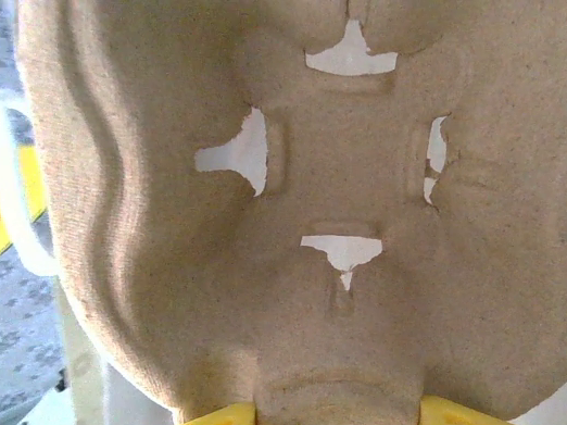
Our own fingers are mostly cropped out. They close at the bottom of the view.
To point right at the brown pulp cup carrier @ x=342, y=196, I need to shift 0.1 inches to the right and 1.7 inches up.
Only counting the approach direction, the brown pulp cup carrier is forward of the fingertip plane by 1.1 inches.
